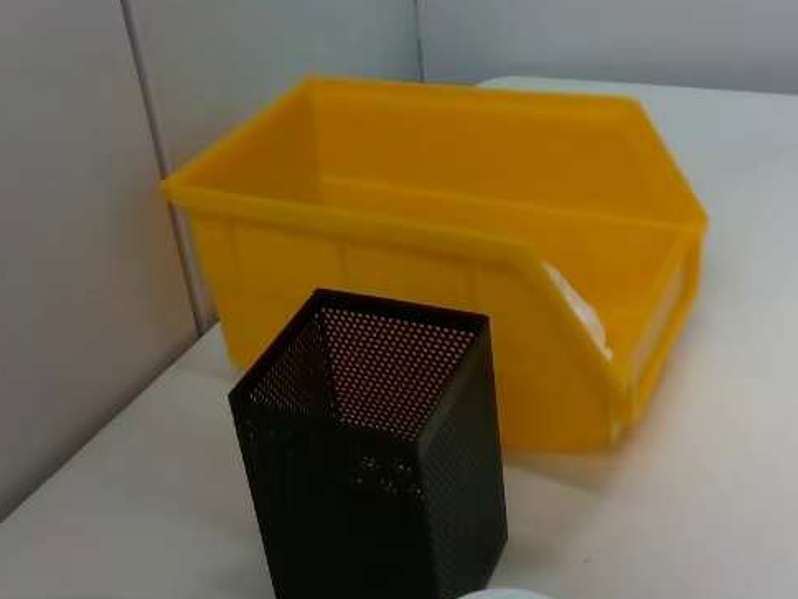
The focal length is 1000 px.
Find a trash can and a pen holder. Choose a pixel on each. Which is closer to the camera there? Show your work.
Trash can: at (436, 253), depth ~ 41.3 cm
Pen holder: at (380, 469), depth ~ 32.6 cm
Comparison: 32.6 < 41.3
Answer: pen holder
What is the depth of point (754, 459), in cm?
42.8
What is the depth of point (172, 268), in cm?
55.9
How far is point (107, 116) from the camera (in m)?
0.498
